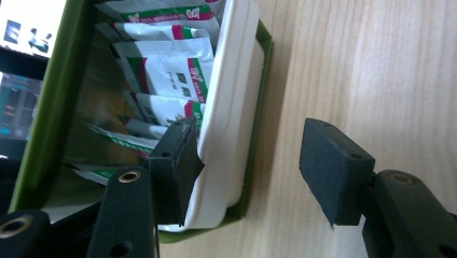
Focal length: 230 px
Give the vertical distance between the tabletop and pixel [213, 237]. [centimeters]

0.0 cm.

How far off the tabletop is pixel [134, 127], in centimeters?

8.0 cm.

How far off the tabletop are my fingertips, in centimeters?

4.4 cm.

